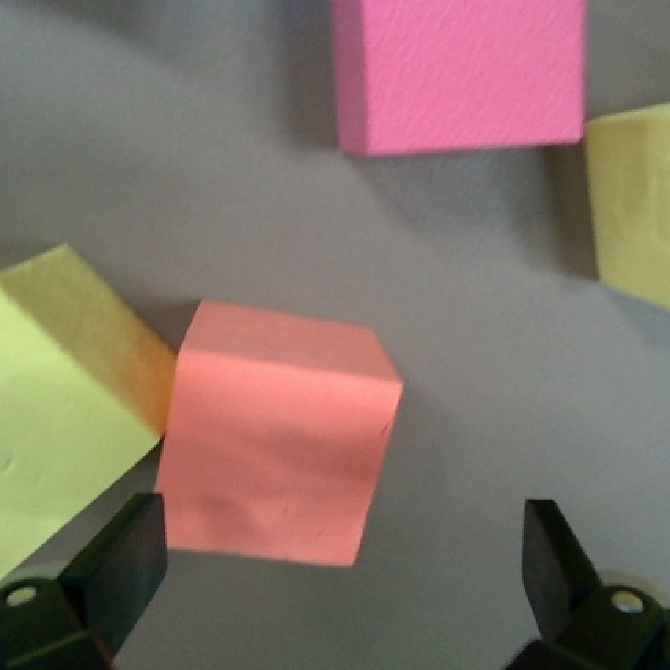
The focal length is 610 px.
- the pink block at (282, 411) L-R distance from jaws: 0.7 inches left
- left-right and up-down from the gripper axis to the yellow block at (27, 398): 3.1 inches left, 1.5 inches up
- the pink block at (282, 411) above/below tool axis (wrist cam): 1.2 inches up
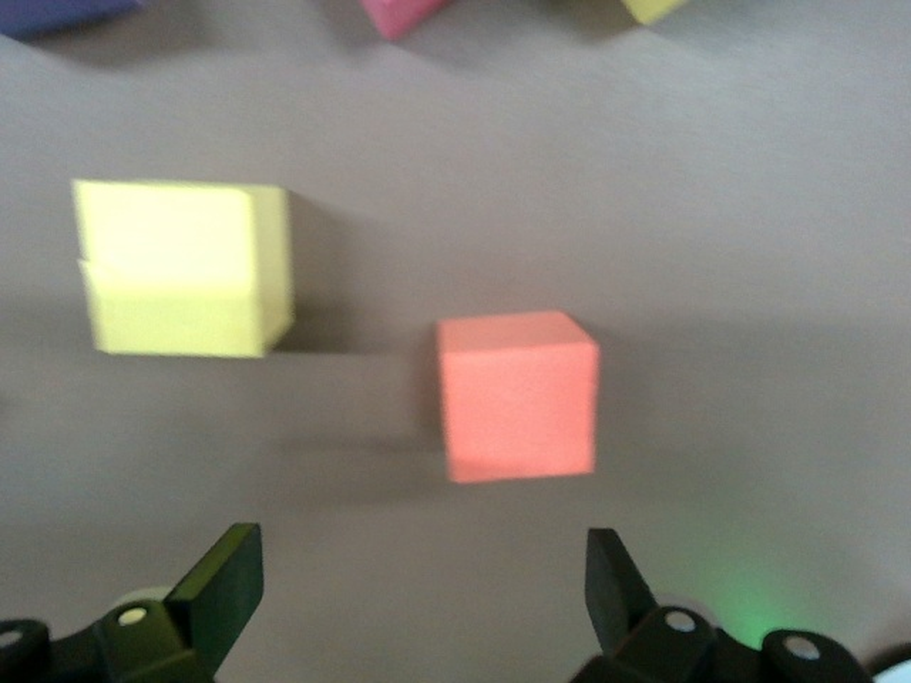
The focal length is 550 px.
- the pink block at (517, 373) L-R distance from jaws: 1.3 inches right
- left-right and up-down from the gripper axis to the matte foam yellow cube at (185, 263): 3.5 inches left, 3.5 inches up
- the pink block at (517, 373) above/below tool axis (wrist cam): 1.8 inches up
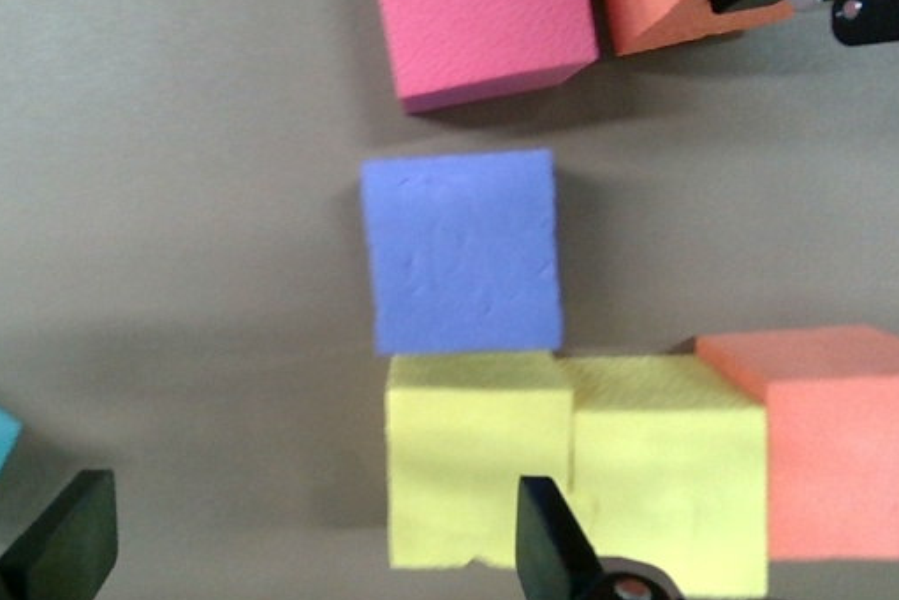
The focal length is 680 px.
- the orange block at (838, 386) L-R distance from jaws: 6.1 inches right
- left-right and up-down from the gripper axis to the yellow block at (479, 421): 1.9 inches right, 0.2 inches up
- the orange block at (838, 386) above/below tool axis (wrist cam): 0.7 inches up
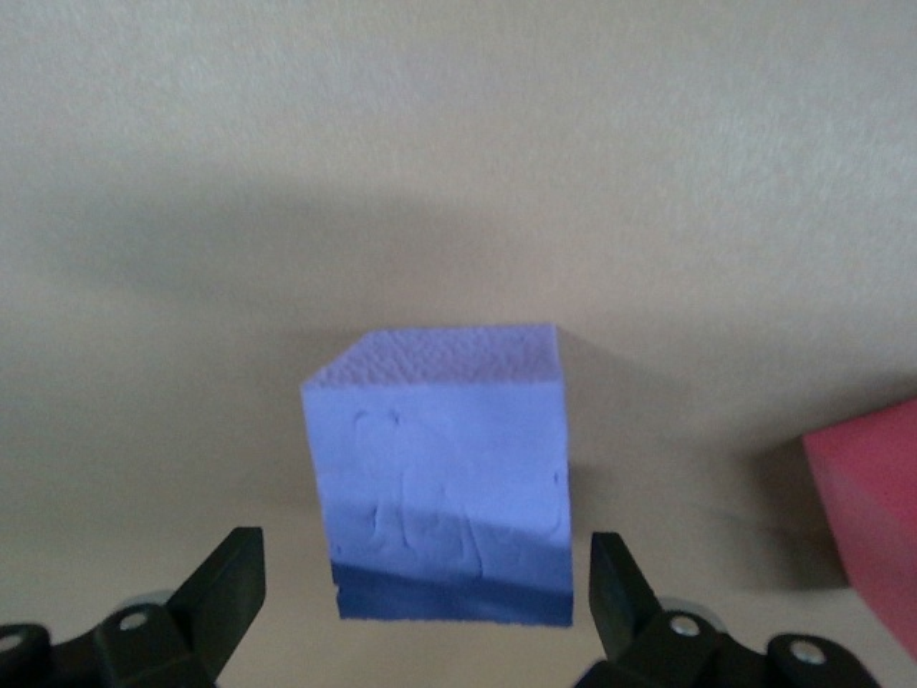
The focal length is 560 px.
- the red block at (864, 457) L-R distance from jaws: 4.8 inches right
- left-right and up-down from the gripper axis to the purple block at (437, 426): 0.2 inches right, 1.9 inches up
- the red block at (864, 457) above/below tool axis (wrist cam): 1.3 inches up
